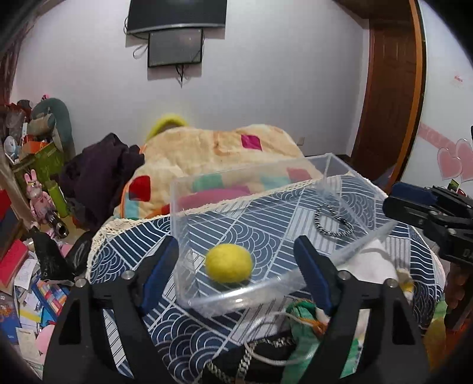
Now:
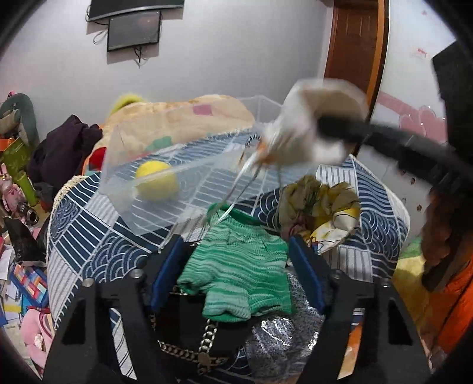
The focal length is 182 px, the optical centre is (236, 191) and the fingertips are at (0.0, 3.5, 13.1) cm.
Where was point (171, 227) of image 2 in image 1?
[244, 311]
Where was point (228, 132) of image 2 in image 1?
[292, 188]
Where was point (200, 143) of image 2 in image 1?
[265, 203]
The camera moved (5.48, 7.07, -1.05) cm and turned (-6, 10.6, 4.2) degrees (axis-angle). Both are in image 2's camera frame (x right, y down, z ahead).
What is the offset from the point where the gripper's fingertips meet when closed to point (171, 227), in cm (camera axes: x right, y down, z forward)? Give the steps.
Match in image 1: (244, 311)
Lens distortion: too large to triangulate
Depth ≈ 18.4 cm
Right of the camera ≈ -7.0 cm
Down from the camera ≈ 3.9 cm
From the fingertips = (right, down, depth) - fingertips = (-7.0, 3.9, 18.4) - (0.0, 3.5, 13.1) = (-7.0, 0.4, 5.3) cm
Between the fingers? no
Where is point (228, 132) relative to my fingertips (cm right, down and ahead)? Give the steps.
Match in image 1: (292, 188)
Lens distortion: too large to triangulate
Depth ≈ 33.2 cm
Right of the camera ≈ -1.5 cm
Down from the camera ≈ -11.2 cm
From the fingertips = (right, down, depth) - fingertips = (-1.5, -11.2, 33.2) - (0.0, 3.5, 13.1) = (-1.5, -14.7, 20.1) cm
Between the fingers? no
